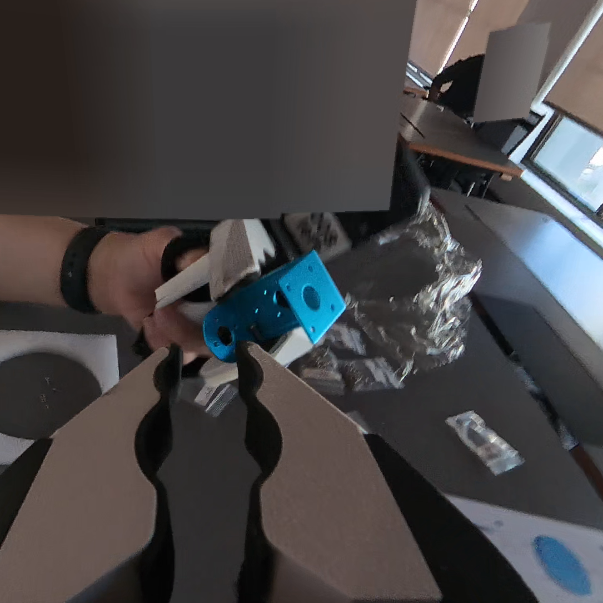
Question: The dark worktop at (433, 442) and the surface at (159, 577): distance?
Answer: 37.8 cm.

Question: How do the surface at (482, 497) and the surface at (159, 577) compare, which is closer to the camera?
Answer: The surface at (159, 577).

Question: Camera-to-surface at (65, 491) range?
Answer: 7.0 cm.

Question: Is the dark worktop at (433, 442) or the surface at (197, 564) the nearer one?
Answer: The surface at (197, 564).

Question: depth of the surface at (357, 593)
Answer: 6.0 cm.

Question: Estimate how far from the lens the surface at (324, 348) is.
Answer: 45.6 cm.

